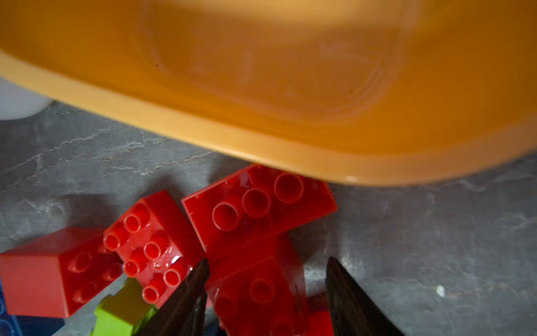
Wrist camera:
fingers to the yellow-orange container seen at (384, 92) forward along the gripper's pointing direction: 28 mm
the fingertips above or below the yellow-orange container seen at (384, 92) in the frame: Below
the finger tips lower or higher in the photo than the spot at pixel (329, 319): Higher
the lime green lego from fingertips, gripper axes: Left: 71 mm, down: 19 mm, back: 7 mm
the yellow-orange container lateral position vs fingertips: Right: 56 mm
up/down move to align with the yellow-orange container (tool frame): Up: 76 mm
